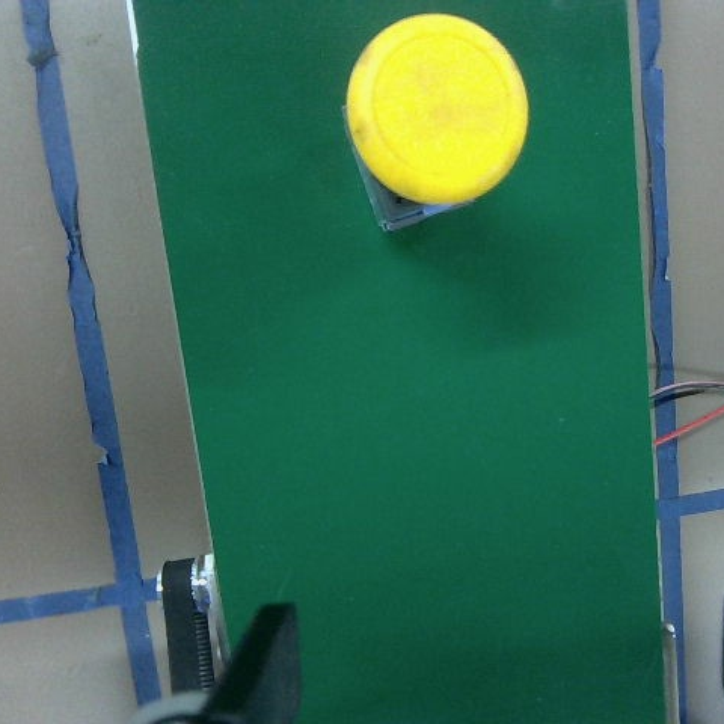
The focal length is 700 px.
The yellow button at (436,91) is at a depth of 6 inches.
